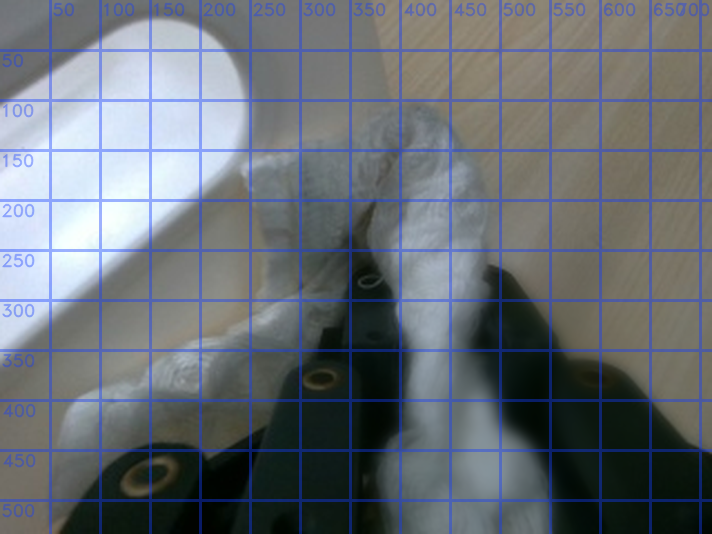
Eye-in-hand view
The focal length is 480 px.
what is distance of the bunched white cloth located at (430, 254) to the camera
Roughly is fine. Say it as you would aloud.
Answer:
ninety-one millimetres
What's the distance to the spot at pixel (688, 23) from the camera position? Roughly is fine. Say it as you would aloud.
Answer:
one hundred ninety-five millimetres
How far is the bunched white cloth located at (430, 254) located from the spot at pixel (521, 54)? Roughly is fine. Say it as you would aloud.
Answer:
one hundred sixty-four millimetres
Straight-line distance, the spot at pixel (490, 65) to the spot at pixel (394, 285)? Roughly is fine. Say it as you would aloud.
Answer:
one hundred sixty-one millimetres
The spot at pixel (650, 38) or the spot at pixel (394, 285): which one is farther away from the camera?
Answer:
the spot at pixel (650, 38)
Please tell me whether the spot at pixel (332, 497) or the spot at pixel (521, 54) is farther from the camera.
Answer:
the spot at pixel (521, 54)
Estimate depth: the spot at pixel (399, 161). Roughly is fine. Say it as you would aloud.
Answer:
ninety-eight millimetres
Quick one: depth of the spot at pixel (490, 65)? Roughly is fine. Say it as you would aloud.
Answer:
two hundred twelve millimetres
